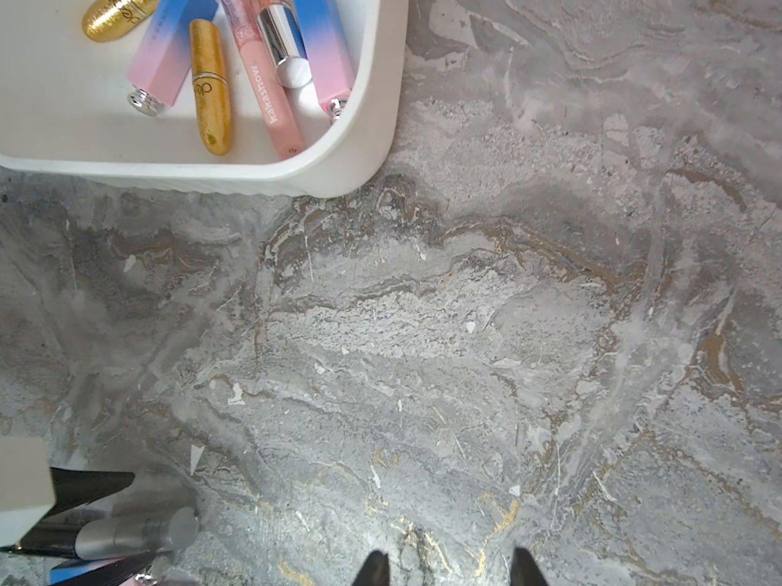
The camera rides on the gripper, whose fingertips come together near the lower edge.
**Tell the distance of the fingers tips to the white storage box located at column 53, row 119. I need it in inches. Round it. Don't use digits.**
Fourteen inches.

